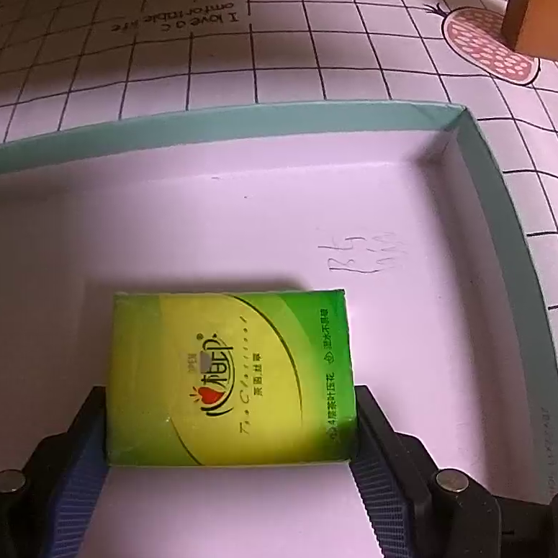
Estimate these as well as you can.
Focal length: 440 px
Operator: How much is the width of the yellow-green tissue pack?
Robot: ~4.3 cm
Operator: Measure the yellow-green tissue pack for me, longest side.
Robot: ~6.1 cm
